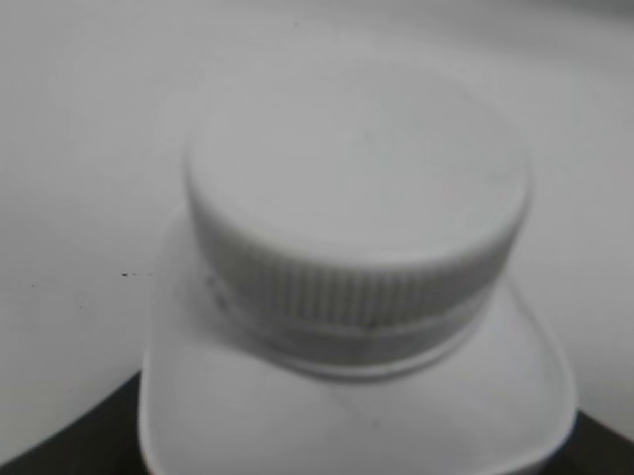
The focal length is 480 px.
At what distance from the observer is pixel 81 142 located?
0.205 m

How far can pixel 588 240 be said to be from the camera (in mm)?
208

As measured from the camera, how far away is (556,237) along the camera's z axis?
0.686ft

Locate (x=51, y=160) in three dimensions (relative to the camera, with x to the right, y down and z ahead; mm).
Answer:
(-108, -25, 197)

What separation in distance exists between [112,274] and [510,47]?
10.68 inches

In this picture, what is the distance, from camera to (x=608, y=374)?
17.0cm

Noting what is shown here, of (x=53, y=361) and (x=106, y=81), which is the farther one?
(x=106, y=81)

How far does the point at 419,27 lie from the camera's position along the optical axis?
31.1cm

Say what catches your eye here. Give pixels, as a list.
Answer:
- cap (357,198)

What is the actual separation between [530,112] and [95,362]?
240mm

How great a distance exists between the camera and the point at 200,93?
238mm

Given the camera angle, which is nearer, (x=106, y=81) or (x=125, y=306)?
(x=125, y=306)

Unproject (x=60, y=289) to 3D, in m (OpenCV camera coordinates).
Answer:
(-0.085, 0.022, 0.161)

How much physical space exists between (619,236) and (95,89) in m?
0.244

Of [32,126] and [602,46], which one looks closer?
[32,126]

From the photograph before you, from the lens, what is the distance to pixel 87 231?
177 mm

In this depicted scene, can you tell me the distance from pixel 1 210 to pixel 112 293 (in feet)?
0.185

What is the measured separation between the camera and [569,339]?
177 millimetres
